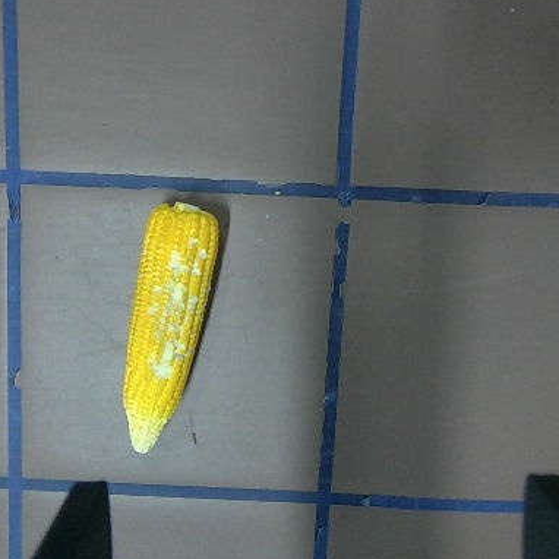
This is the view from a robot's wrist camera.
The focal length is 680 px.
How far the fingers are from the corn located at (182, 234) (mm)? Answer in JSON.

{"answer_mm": 307}

